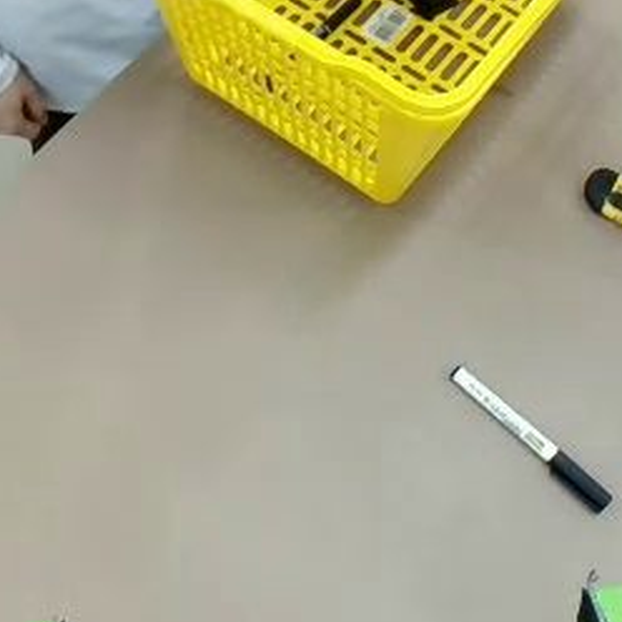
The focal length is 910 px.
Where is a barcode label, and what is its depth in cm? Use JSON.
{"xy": [392, 21], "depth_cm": 68.4}
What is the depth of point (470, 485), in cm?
57.9
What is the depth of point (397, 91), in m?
0.452
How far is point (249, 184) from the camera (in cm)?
64.6
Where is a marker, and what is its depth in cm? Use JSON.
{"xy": [507, 417], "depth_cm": 58.6}
